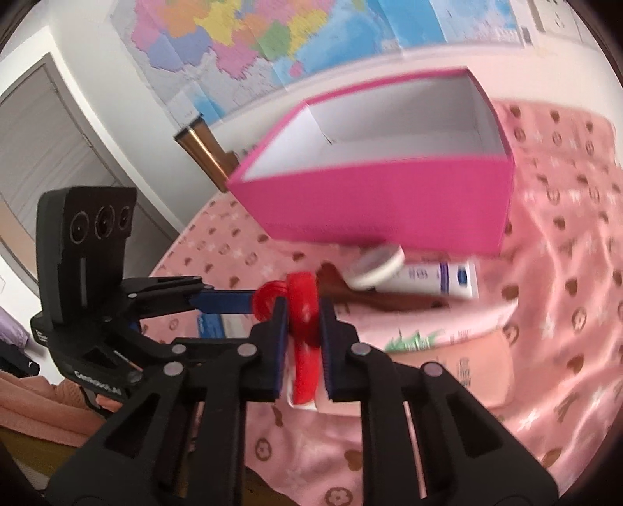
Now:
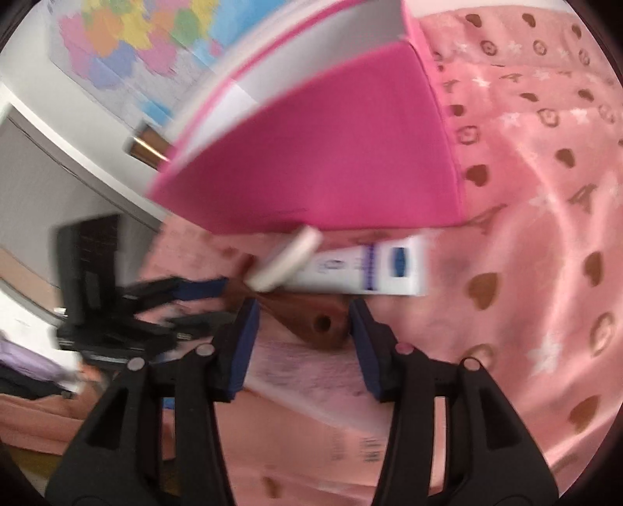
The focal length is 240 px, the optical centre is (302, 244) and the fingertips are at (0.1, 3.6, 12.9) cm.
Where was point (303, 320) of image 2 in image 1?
[403, 311]
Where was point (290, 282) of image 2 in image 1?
[383, 284]
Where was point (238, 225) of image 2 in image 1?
[312, 232]
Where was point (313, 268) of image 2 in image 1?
[405, 274]
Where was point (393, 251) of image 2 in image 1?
[458, 268]
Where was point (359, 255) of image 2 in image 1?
[437, 269]
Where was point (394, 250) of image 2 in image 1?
[458, 268]
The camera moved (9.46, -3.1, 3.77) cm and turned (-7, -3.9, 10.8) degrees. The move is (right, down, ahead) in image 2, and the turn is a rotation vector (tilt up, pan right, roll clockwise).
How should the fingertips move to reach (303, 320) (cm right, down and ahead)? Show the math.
Same point in image 1: (403, 311)
Lens distortion: too large to triangulate
Depth ≈ 12.0 cm
Right of the camera = (x − centre x) × depth ÷ focal length = (303 − 302) × 12.0 ÷ 240 = 0.1 cm
Down from the camera = (y − centre y) × depth ÷ focal length = (320 − 244) × 12.0 ÷ 240 = 3.8 cm
Offset = (right, down, depth) − fingertips = (0.1, 3.8, 12.0) − (0.1, 3.6, 12.9) = (0.0, 0.2, -0.9) cm
Would the fingertips close on that exact spot? yes
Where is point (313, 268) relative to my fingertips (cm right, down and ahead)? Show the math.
Same point in image 1: (405, 274)
Lens distortion: too large to triangulate
Depth ≈ 14.5 cm
Right of the camera = (x − centre x) × depth ÷ focal length = (313 − 302) × 14.5 ÷ 240 = 0.7 cm
Down from the camera = (y − centre y) × depth ÷ focal length = (268 − 244) × 14.5 ÷ 240 = 1.4 cm
Offset = (right, down, depth) − fingertips = (0.7, 1.4, 14.5) − (0.1, 3.6, 12.9) = (0.6, -2.2, 1.6) cm
Would the fingertips close on that exact spot? no
